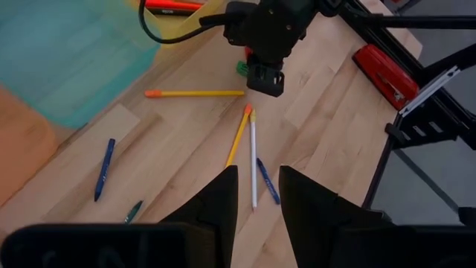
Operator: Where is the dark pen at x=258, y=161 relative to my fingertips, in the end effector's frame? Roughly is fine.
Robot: 1 inch right, 5 inches down and 11 inches forward
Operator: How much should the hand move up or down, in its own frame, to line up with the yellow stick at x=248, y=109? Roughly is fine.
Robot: 2 inches down
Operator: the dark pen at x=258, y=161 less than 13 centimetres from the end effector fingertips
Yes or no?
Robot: No
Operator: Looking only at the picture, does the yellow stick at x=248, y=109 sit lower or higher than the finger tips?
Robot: Higher
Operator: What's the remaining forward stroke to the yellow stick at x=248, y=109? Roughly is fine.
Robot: 13 inches
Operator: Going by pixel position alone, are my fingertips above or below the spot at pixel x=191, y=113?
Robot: Below
